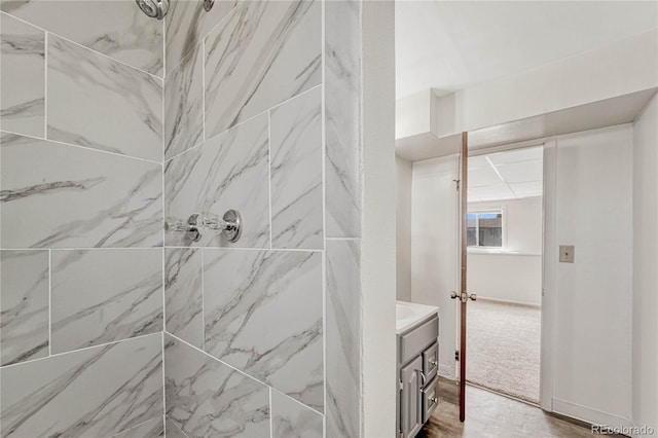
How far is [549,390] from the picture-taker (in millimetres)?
2213

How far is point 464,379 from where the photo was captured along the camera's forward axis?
6.63 feet

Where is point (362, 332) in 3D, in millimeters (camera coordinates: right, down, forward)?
(57, 195, 519)

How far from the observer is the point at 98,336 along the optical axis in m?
0.91

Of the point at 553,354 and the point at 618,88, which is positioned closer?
the point at 618,88

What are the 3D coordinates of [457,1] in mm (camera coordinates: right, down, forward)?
(566, -961, 1338)

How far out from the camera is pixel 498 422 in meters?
2.08

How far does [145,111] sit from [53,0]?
1.10ft

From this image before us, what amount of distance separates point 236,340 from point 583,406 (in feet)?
8.46

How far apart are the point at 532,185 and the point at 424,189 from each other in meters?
2.78

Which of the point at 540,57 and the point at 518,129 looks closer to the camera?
the point at 540,57

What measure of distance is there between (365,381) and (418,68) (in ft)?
6.21

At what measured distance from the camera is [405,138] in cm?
234

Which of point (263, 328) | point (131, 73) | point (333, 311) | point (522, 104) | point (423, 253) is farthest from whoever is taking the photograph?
point (423, 253)

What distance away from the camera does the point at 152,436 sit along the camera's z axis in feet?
3.31

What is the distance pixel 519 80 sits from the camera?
1.92 m

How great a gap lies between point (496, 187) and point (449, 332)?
3.05m

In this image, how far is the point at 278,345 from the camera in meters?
0.65

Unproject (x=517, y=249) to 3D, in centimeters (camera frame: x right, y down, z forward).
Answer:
(364, 59, 584)

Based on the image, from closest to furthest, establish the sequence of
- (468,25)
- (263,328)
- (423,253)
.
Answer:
1. (263,328)
2. (468,25)
3. (423,253)

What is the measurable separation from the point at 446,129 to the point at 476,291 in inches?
191

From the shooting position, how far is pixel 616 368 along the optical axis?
1.97 m

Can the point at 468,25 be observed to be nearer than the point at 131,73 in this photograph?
No
